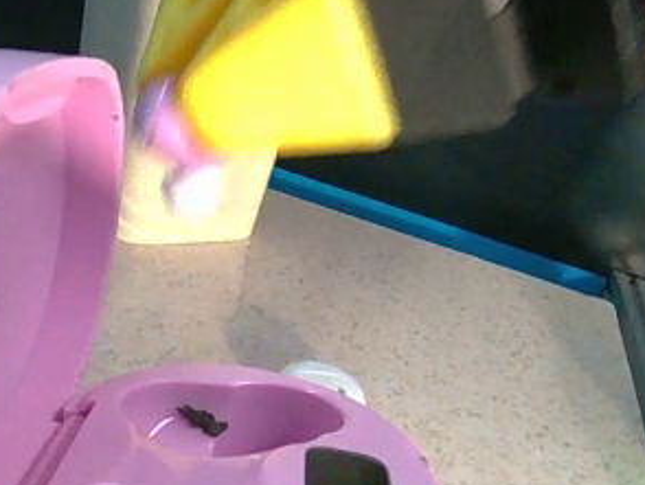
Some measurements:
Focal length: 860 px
1. Which is farther from the spot the photo was taken from, the spot at (58, 466) or the spot at (238, 91)? Reply in plain English.
Probably the spot at (238, 91).
2. What depth would a depth sensor at the camera report for the spot at (253, 27)? Reply in plain English.
Close to 154 millimetres.
3. Could you estimate how far the spot at (560, 295) is from the camera? Reply in plain English.
The camera is 695 millimetres from the spot at (560, 295).
4. distance from camera to the spot at (95, 213)? Reply in plain English.
96 millimetres from the camera.
5. Hey, which is nearer the camera, the spot at (597, 409) or the spot at (141, 457)? Reply in plain English.
the spot at (141, 457)
